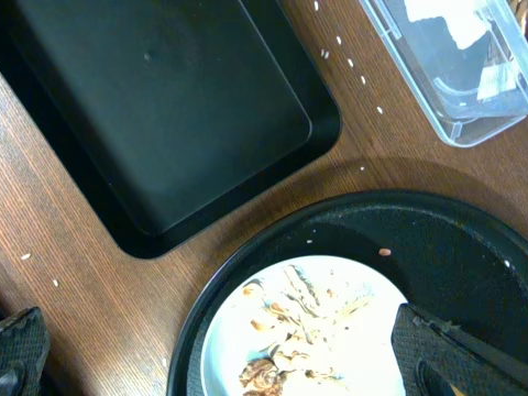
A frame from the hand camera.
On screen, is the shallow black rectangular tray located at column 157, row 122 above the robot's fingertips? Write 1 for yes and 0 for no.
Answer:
1
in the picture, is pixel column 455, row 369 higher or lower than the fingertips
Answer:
lower
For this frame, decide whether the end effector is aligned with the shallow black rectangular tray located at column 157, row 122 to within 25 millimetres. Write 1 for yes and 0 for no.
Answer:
0
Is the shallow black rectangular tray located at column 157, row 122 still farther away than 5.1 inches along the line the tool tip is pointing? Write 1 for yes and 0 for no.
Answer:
1
